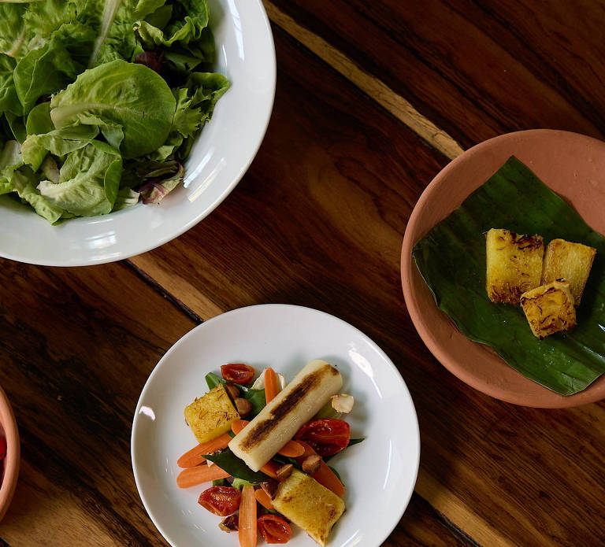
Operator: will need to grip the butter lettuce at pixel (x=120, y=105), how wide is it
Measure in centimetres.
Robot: 5.8 centimetres
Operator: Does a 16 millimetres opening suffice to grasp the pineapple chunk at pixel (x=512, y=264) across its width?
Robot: no
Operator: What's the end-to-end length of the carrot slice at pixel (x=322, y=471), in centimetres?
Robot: 5.0 centimetres
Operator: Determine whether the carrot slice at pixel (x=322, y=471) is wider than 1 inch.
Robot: no
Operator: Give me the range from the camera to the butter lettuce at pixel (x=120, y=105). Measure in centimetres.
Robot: 53.3 centimetres
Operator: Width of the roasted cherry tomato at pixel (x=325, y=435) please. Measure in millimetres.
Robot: 27 millimetres
